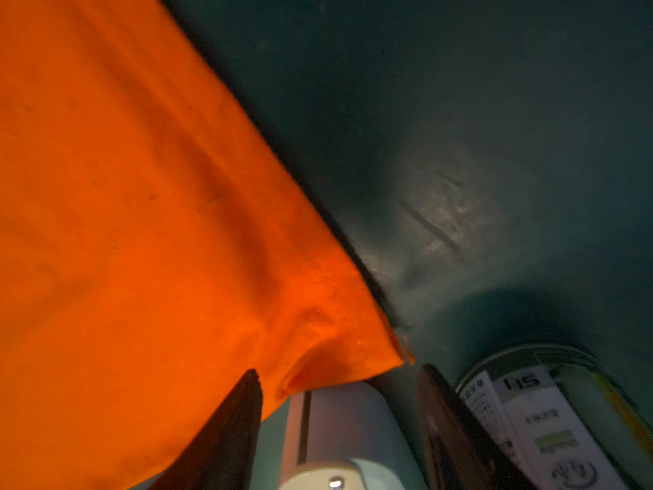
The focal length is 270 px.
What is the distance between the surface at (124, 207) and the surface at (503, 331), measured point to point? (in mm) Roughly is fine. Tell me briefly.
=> Around 161 mm.
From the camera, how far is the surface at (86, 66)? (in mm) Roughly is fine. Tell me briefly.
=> Around 83 mm.
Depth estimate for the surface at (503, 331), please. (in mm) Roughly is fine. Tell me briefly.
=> Approximately 121 mm.
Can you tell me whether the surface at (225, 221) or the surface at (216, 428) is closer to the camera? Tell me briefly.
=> The surface at (216, 428) sits closer.
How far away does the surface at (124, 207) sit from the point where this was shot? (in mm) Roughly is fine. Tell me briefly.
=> Its depth is about 102 mm.
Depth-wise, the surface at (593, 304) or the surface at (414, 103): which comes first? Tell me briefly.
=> The surface at (414, 103) sits closer.
